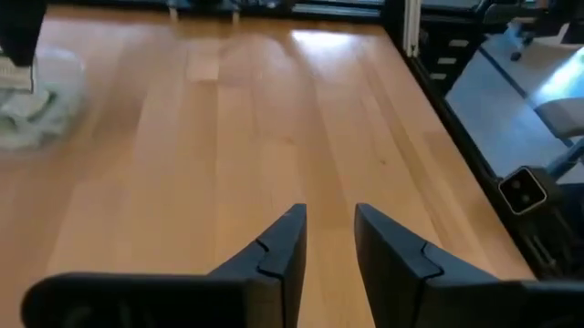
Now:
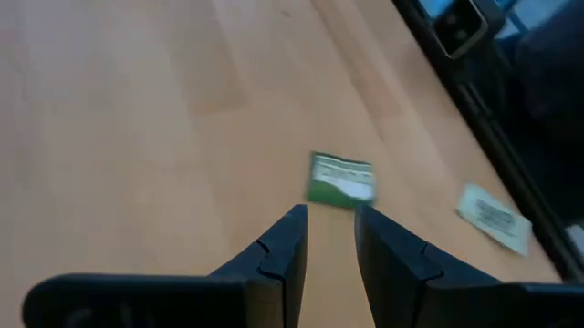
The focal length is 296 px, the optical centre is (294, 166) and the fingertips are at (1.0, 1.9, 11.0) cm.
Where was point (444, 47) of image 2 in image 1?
[510, 205]
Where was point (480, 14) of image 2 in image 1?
[541, 187]
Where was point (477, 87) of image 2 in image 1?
[541, 240]
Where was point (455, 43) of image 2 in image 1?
[521, 204]
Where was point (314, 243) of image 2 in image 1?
out of view
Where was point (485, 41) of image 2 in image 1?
[547, 208]
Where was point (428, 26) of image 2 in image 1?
[495, 184]
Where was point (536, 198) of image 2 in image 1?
out of view
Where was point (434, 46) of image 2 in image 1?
[501, 200]
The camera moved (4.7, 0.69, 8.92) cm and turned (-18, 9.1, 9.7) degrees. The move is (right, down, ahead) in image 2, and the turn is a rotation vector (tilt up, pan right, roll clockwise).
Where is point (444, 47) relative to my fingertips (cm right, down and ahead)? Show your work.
In image 1: (510, 205)
Lens distortion: small
Without the rotation = (510, 205) rotated by (18, -9.1, -9.7) degrees = (445, 81)
Disparity in y = 81 - 47 = 34 px
Pixels from centre = 81 - 166 = -85 px
Depth = (focal length * move down - pixels from centre * move ahead) / disparity = (296 * 0.69 - (-85) * 8.92) / 34 = (204.24 - (-758.2)) / 34 = 962.44 / 34 = 28.3 cm
Right of the camera ~ 14.5 cm
Down from the camera ~ -11.5 cm
Offset = (right, down, depth) - fingertips = (14.5, -11.5, 28.3) - (1.0, 1.9, 11.0) = (13.5, -13.4, 17.3) cm
Between the fingers? no
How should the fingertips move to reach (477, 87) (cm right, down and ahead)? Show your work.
In image 1: (541, 240)
Lens distortion: small, but there's too little parallax to triangulate reliably
Depth by eye ~ 27.8 cm
Right of the camera ~ 17.4 cm
Down from the camera ~ -7.6 cm
Offset = (right, down, depth) - fingertips = (17.4, -7.6, 27.8) - (1.0, 1.9, 11.0) = (16.4, -9.5, 16.8) cm
Between the fingers? no
